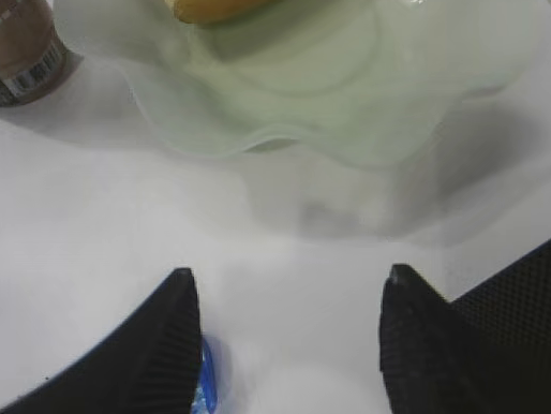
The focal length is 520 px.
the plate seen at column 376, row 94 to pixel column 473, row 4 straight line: 62mm
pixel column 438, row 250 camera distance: 231mm
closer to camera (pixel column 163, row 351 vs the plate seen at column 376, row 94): Pixel column 163, row 351
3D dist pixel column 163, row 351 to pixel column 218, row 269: 143mm
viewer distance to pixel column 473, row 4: 247mm
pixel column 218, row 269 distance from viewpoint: 228mm
